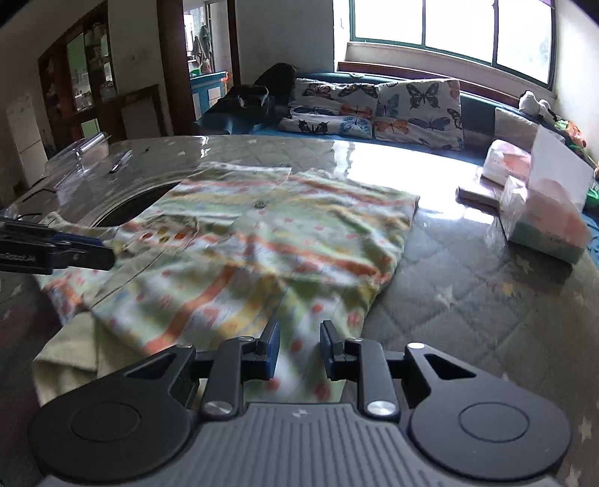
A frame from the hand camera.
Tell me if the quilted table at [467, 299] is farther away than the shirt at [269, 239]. No.
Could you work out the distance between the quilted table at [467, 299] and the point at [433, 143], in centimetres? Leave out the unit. 162.0
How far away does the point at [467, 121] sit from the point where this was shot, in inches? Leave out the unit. 56.8
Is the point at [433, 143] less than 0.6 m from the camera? No.
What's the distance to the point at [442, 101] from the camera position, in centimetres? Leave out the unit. 138.3
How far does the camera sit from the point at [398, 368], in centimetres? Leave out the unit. 8.4
